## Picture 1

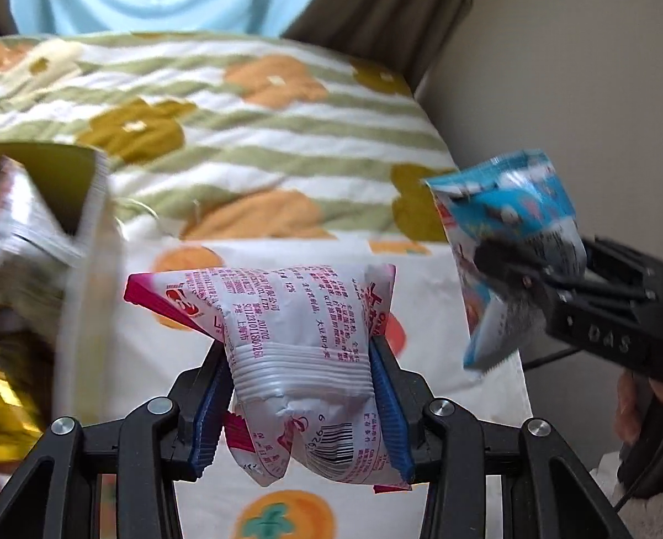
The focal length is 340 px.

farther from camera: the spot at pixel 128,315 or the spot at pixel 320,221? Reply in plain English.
Depth comparison of the spot at pixel 128,315 and the spot at pixel 320,221: the farther is the spot at pixel 320,221.
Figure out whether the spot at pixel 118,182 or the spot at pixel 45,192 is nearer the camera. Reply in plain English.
Between the spot at pixel 118,182 and the spot at pixel 45,192, the nearer to the camera turns out to be the spot at pixel 45,192.
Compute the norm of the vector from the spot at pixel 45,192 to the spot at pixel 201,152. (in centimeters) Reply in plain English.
distance from the spot at pixel 45,192 to the spot at pixel 201,152 is roughly 43.8 cm
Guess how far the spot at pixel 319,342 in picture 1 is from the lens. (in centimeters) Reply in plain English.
The camera is separated from the spot at pixel 319,342 in picture 1 by 8.9 cm.
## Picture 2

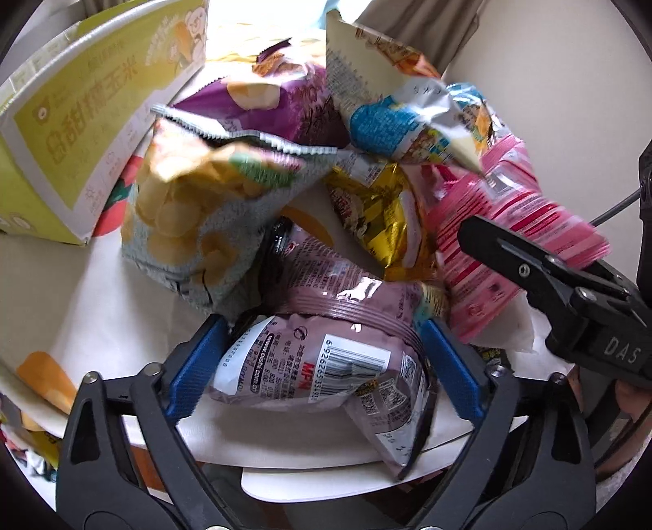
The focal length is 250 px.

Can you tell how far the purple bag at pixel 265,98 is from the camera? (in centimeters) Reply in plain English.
Measured from the camera, the purple bag at pixel 265,98 is 11.7 cm away.
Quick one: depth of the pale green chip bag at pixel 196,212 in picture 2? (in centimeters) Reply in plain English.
Measured from the camera, the pale green chip bag at pixel 196,212 in picture 2 is 8.1 cm away.
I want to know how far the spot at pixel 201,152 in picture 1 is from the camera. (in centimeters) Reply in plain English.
The spot at pixel 201,152 in picture 1 is at a depth of 60.8 cm.
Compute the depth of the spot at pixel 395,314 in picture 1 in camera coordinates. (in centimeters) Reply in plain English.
The camera sees the spot at pixel 395,314 in picture 1 at a depth of 35.9 cm.
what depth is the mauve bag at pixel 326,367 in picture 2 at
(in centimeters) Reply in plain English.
The mauve bag at pixel 326,367 in picture 2 lies at roughly 7.1 cm from the camera.
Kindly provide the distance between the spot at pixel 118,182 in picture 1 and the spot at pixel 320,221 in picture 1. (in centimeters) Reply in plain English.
The distance from the spot at pixel 118,182 in picture 1 to the spot at pixel 320,221 in picture 1 is 38.5 cm.
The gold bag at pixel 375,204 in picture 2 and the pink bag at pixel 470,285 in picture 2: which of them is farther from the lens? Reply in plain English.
Comparing the gold bag at pixel 375,204 in picture 2 with the pink bag at pixel 470,285 in picture 2, the object at greater depth is the gold bag.
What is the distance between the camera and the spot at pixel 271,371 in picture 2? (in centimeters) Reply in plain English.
Measured from the camera, the spot at pixel 271,371 in picture 2 is 7.2 cm away.
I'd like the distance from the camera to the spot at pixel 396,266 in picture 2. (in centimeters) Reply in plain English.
Seen from the camera, the spot at pixel 396,266 in picture 2 lies at a depth of 12.2 cm.
